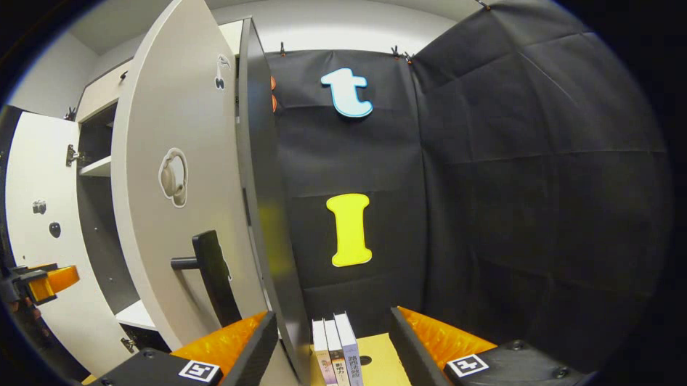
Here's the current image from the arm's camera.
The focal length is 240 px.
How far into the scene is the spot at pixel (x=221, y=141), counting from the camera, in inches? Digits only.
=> 10.8
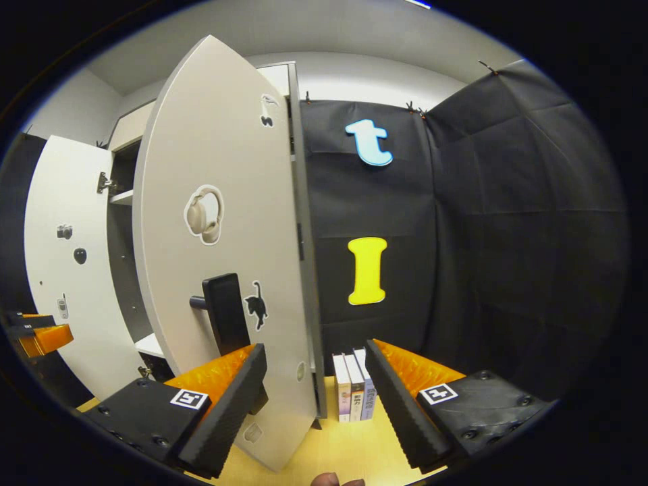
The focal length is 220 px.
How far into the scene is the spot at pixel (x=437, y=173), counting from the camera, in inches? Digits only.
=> 36.1
